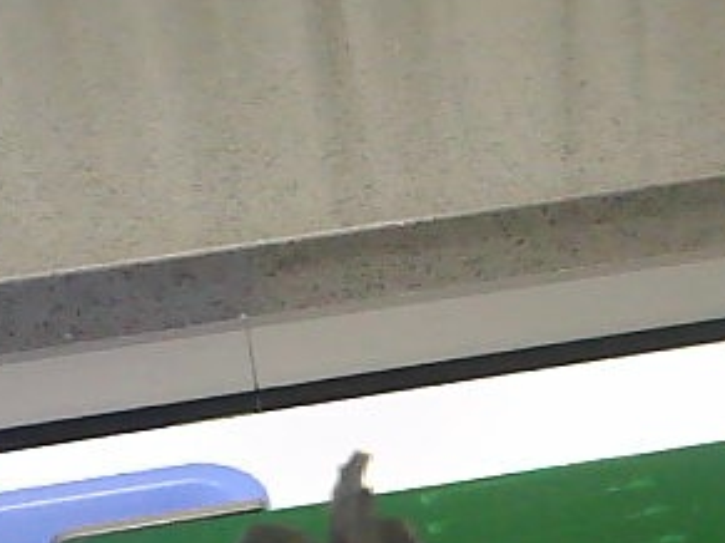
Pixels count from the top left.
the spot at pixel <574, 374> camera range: 61.5 centimetres
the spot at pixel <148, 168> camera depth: 67.9 centimetres
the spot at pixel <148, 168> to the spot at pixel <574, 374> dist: 25.7 centimetres
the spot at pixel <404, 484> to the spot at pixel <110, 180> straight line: 24.4 centimetres
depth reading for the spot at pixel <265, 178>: 64.7 centimetres
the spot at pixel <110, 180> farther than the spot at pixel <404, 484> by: 12.0 centimetres
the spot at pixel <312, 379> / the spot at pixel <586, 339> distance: 14.1 centimetres
